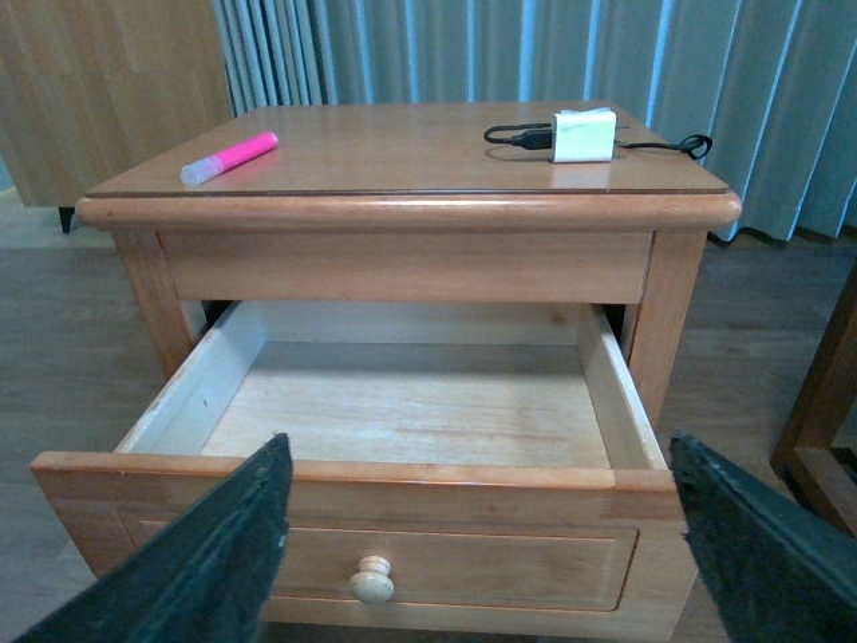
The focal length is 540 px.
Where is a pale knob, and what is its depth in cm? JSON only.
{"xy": [370, 583], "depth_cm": 29.0}
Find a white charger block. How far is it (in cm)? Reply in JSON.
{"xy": [584, 134], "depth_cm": 42.4}
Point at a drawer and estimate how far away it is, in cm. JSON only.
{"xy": [474, 448], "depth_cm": 43.2}
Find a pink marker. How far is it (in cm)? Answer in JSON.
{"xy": [221, 161], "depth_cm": 42.9}
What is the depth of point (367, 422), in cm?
46.2
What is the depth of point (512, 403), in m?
0.48
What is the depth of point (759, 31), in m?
1.28
